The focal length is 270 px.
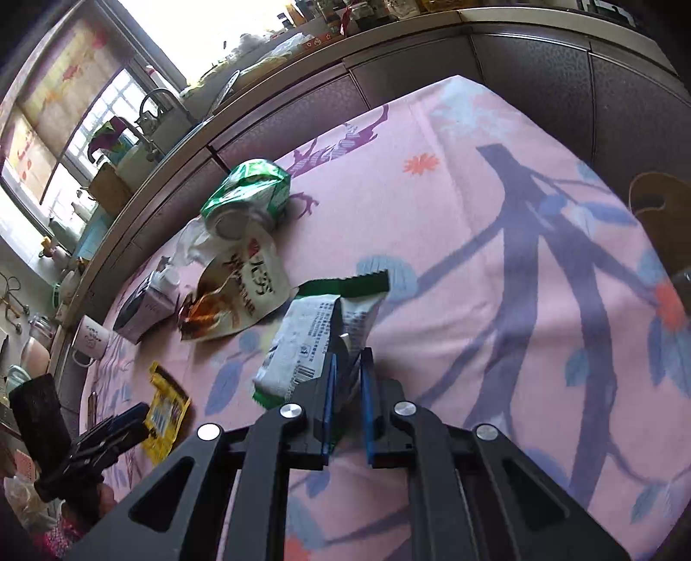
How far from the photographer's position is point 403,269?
0.15 meters

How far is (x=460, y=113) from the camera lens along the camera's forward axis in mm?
211

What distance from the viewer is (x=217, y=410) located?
16.3 cm

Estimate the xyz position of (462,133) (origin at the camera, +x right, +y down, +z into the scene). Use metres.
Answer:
(0.104, -0.146, 0.192)

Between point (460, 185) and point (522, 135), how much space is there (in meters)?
0.09

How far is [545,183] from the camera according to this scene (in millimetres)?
127

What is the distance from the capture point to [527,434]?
0.08m

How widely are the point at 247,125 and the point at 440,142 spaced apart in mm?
519

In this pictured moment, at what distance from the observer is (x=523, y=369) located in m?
0.09

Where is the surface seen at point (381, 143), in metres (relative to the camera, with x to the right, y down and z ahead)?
(0.036, -0.161, 0.247)

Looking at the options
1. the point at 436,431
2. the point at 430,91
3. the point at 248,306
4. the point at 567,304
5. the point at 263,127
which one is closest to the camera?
the point at 436,431

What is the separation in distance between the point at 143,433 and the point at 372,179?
299mm

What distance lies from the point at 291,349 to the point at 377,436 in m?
0.06

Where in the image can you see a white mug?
(90, 340)

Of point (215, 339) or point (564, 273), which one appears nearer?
point (564, 273)

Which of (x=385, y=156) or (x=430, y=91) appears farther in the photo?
(x=430, y=91)

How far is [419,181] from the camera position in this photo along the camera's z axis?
184 mm

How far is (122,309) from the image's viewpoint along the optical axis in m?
0.26
